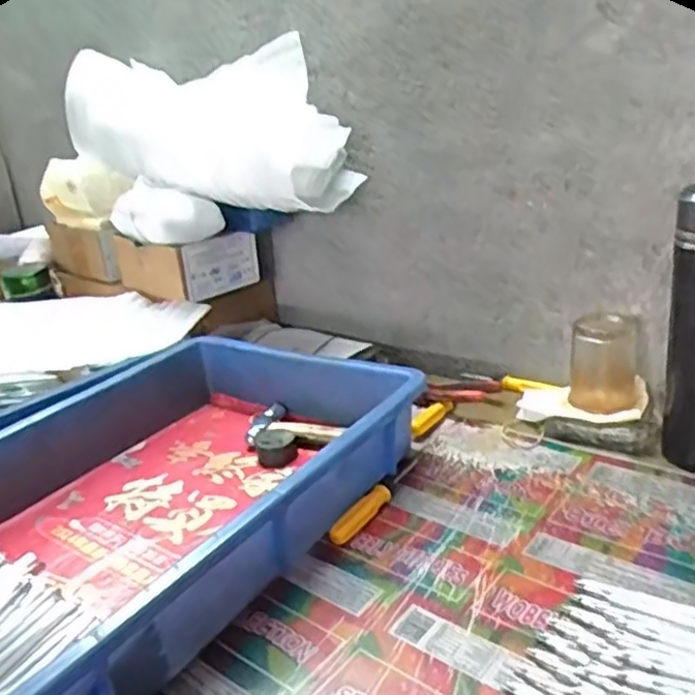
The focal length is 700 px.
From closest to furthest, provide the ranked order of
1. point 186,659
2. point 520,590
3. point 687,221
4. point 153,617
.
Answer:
1. point 153,617
2. point 186,659
3. point 520,590
4. point 687,221

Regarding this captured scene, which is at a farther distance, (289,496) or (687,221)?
(687,221)

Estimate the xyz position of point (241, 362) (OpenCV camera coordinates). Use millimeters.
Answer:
(-112, 16, 746)

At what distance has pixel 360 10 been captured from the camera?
688 millimetres

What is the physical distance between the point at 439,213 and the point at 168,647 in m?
0.507

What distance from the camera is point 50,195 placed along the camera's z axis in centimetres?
90.9

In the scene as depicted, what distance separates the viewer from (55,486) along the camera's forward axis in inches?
25.57

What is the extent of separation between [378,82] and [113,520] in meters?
0.491

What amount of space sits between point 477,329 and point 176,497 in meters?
0.364

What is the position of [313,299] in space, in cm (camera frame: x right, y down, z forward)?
(-4.4, -6.3, 91.9)

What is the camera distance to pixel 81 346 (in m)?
1.006

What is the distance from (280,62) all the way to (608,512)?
0.542m

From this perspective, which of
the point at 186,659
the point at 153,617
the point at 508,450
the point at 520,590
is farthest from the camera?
the point at 508,450

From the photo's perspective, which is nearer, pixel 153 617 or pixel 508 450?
pixel 153 617

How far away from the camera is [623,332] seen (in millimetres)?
632

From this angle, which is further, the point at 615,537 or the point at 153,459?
the point at 153,459

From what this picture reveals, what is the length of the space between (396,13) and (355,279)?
30.8 centimetres

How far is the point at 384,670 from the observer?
1.389ft

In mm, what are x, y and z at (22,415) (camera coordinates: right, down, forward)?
(-286, 60, 621)

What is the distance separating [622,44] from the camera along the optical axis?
22.57 inches

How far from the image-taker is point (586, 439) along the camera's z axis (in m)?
0.625

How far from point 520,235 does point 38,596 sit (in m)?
0.514

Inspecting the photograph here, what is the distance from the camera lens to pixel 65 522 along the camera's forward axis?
1.914 feet
